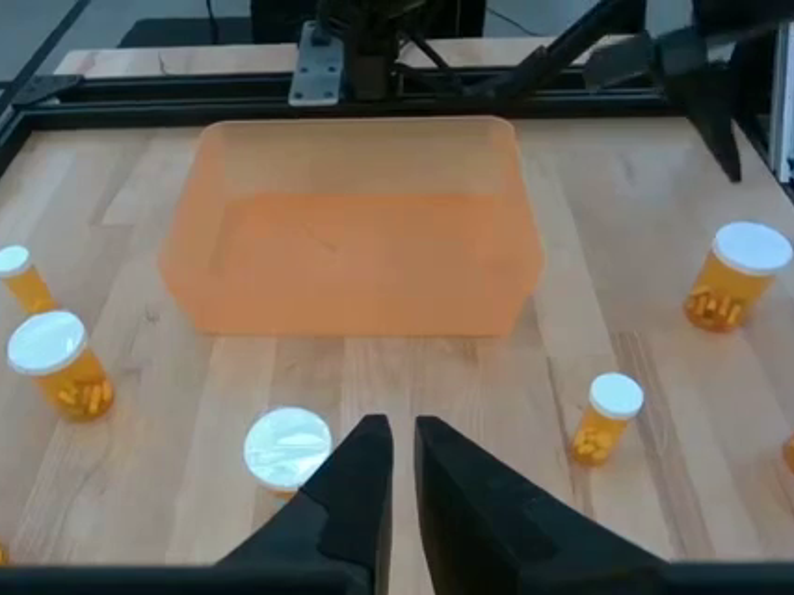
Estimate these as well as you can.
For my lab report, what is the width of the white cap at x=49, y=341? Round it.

5 centimetres

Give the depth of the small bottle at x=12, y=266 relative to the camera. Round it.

41 centimetres

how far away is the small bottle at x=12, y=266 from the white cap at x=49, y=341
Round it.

9 centimetres

